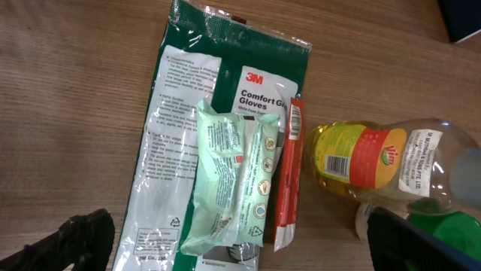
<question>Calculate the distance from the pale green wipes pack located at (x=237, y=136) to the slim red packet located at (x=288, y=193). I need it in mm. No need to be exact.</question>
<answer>81</answer>
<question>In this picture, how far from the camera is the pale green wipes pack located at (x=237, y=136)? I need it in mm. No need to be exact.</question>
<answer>194</answer>
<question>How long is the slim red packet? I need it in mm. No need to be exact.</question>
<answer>143</answer>
